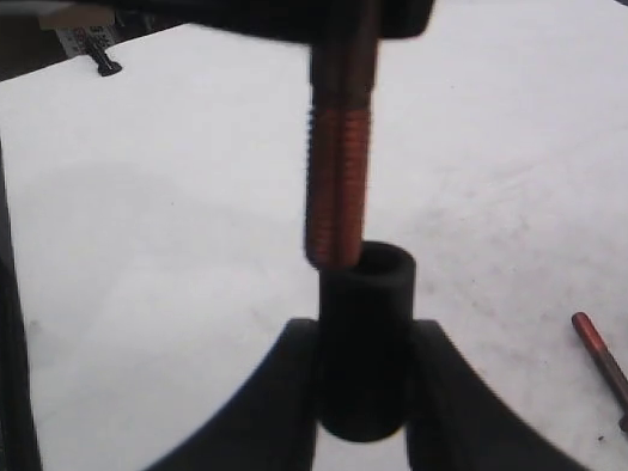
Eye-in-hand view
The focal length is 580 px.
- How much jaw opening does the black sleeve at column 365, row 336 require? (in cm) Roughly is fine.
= 2
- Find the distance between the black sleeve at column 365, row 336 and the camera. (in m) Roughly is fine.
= 0.10
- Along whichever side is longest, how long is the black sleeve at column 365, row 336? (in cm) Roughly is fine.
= 4
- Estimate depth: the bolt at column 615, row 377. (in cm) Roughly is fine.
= 31
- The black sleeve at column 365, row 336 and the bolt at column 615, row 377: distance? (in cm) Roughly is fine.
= 25
